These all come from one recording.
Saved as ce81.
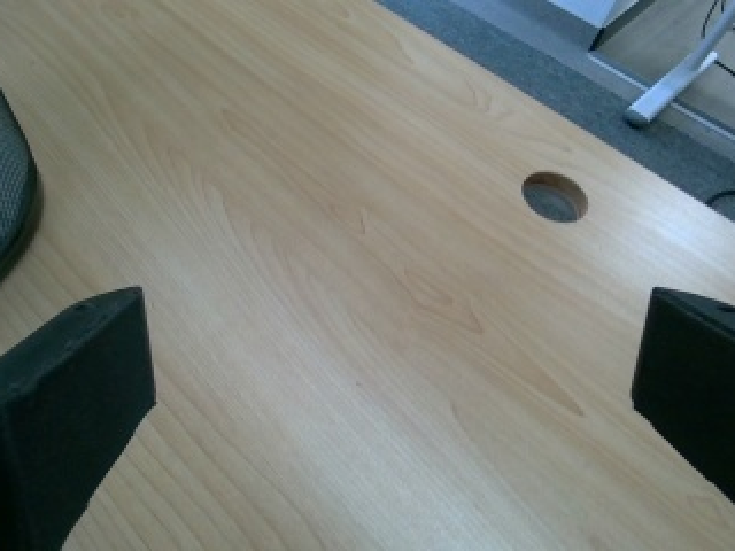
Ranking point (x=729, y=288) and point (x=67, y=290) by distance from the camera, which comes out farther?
Looks like point (x=729, y=288).
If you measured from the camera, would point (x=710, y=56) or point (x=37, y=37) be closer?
I'd say point (x=37, y=37).
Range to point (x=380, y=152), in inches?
Point (x=380, y=152) sits about 15 in away.
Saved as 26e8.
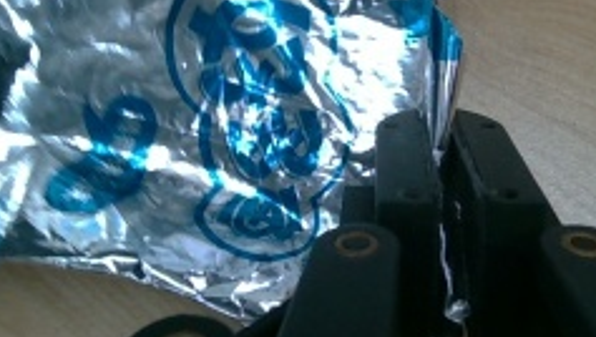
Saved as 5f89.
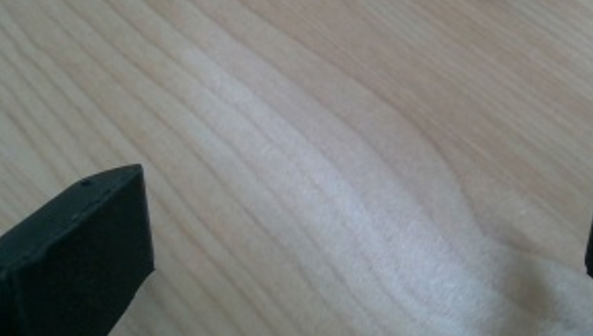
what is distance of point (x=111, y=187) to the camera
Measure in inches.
3 in, roughly.
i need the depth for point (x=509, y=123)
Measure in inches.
Approximately 5 in.
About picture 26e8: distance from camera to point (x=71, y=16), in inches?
About 5 in.
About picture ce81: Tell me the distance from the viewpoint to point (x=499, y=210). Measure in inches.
I'd estimate 14 in.
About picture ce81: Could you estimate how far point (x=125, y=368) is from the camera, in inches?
It's about 3 in away.
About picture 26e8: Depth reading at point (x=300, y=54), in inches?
Its depth is about 4 in.
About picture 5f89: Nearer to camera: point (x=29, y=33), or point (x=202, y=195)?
Point (x=202, y=195) is closer to the camera.
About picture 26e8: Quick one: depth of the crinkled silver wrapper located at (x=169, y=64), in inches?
4 in, roughly.
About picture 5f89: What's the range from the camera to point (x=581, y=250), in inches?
4 in or so.
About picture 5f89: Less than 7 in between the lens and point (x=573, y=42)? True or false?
True
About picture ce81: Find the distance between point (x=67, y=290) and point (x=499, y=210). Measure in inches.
Close to 11 in.
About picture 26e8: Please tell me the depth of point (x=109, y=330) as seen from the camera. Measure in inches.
Around 5 in.
